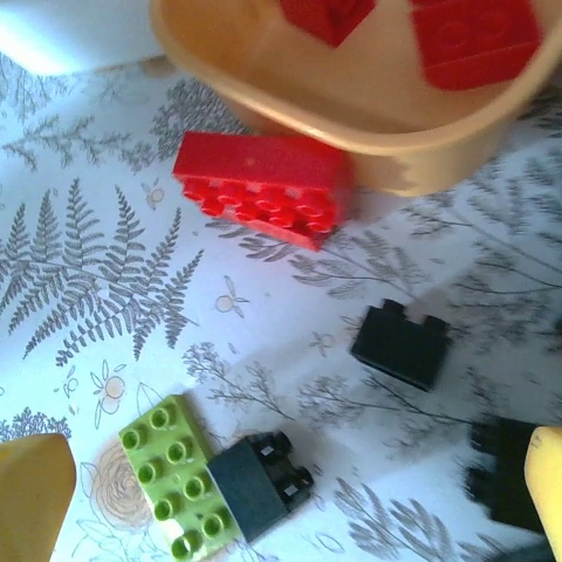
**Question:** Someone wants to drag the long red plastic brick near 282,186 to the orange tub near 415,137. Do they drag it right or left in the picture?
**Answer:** right

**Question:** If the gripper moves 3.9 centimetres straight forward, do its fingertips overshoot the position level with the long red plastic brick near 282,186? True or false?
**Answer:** false

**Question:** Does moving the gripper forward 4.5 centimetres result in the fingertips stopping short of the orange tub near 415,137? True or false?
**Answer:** true

